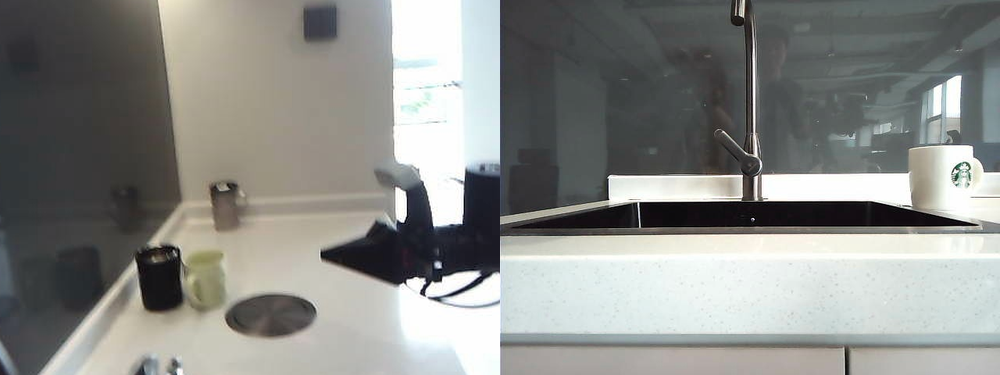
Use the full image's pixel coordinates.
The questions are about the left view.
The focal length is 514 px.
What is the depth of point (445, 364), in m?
0.755
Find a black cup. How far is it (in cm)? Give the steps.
Location: (158, 277)
Edges: (157, 246), (166, 310)
Span in the image = sqrt((166 - 157)**2 + (310 - 246)**2) = 65 px
True span ~ 12.6 cm
Depth = focal length * true span / span in the image = 514 * 12.6 / 65 = 99.6 cm
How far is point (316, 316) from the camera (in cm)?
92.2
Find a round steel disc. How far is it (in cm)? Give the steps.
Location: (270, 316)
Edges: (225, 315), (316, 315)
Span in the image = 316 - 225 = 91 px
True span ~ 16.5 cm
Depth = focal length * true span / span in the image = 514 * 16.5 / 91 = 93.2 cm
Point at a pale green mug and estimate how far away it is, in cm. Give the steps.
Location: (203, 277)
Edges: (204, 250), (204, 310)
Span in the image = 310 - 250 = 60 px
True span ~ 11.4 cm
Depth = focal length * true span / span in the image = 514 * 11.4 / 60 = 97.7 cm
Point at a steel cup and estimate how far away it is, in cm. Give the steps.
Location: (224, 203)
Edges: (226, 181), (226, 230)
Span in the image = 230 - 181 = 49 px
True span ~ 13.5 cm
Depth = focal length * true span / span in the image = 514 * 13.5 / 49 = 141.6 cm
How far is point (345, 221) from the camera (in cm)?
138.1
